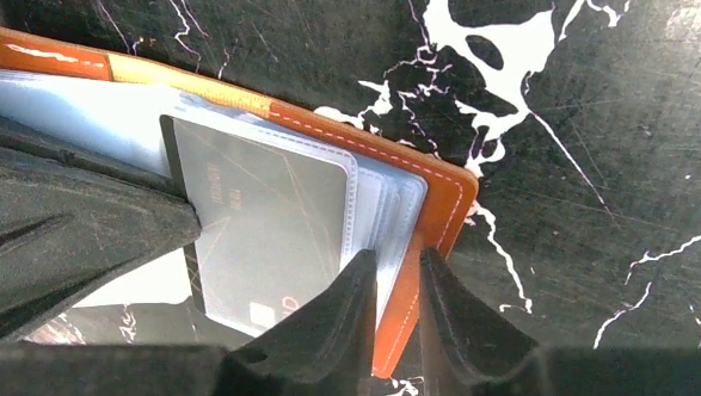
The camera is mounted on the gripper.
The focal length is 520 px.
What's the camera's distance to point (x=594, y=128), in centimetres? 11.1 cm
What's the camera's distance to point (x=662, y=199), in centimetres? 11.7 cm
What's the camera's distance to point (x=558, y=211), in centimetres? 13.0 cm
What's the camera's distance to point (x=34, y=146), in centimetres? 13.8 cm
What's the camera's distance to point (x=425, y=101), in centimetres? 12.2 cm
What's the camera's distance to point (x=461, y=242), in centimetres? 14.9 cm
